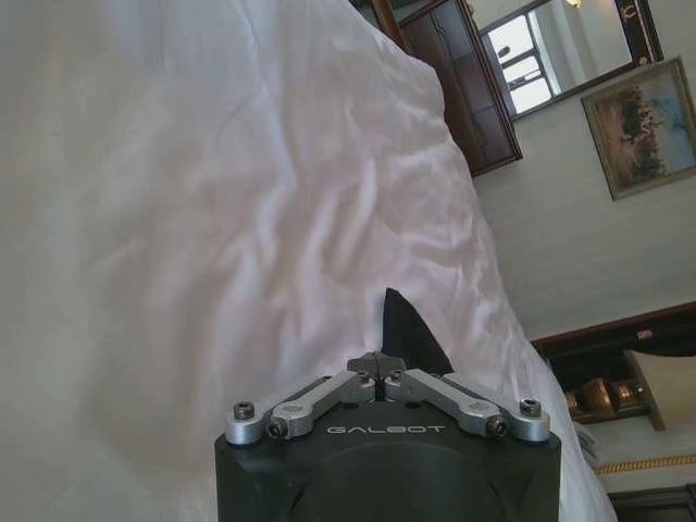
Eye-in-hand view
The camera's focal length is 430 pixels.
- the depth at the spot at (666, 60) (meters)?
- About 2.82m.
- Can you tell if the spot at (303, 298) is more than 0.2m away from the camera? Answer yes or no.
- Yes.
- How far away from the viewer does the spot at (206, 139) sit (meters)?
- About 0.22m.
- Camera-wise, the spot at (589, 106) or the spot at (151, 346), which is closer?
- The spot at (151, 346).
- I'd like the distance from the camera to the spot at (675, 172). (in meters)
- About 3.01m.
